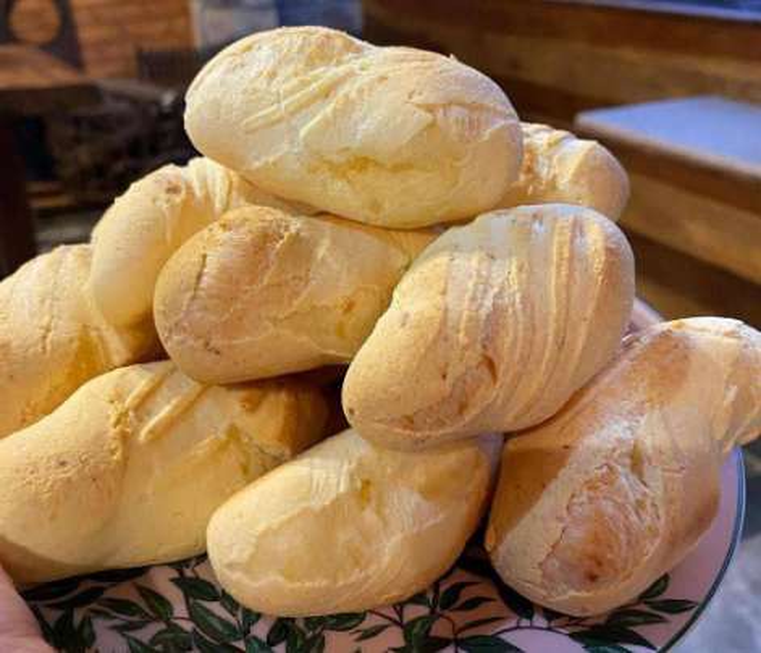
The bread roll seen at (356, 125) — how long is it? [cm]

11.5

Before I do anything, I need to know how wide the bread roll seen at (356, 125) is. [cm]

5.7

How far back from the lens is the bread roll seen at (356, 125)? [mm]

424

